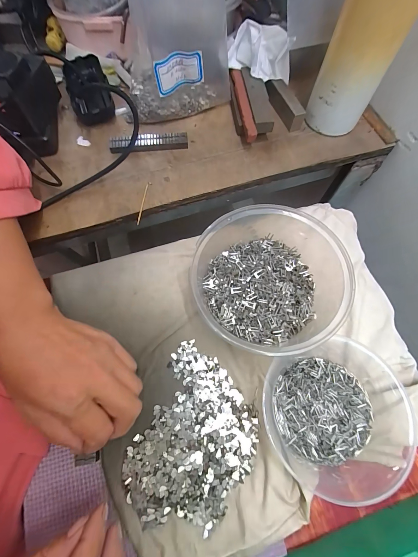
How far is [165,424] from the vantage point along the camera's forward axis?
242 mm

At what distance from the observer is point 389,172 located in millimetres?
369

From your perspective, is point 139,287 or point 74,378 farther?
point 139,287

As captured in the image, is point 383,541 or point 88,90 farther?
point 88,90

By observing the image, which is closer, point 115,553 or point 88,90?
point 115,553

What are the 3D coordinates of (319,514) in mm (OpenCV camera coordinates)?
(98, 209, 229)

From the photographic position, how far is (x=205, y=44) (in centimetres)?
30.8

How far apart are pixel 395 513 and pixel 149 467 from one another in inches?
8.41

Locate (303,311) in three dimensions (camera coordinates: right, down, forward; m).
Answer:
(0.092, 0.033, 0.252)

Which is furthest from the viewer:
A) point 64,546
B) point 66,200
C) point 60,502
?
point 66,200

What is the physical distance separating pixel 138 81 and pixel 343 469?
50.0cm

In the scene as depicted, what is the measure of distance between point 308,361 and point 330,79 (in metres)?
0.31

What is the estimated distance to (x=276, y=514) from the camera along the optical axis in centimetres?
21.3

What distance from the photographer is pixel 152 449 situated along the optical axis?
23.4cm

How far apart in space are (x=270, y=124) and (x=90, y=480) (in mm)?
413

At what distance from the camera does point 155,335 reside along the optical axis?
273mm

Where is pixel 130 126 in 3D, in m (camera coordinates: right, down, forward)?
(-0.107, -0.206, 0.350)

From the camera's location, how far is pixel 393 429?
23.5 cm

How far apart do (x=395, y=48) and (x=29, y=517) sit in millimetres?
546

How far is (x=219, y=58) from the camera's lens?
0.33 metres

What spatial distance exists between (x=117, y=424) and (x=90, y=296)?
0.469ft

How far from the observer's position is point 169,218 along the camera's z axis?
366 millimetres

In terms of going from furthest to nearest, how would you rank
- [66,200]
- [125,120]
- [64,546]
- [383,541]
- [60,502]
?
[125,120] → [66,200] → [60,502] → [383,541] → [64,546]
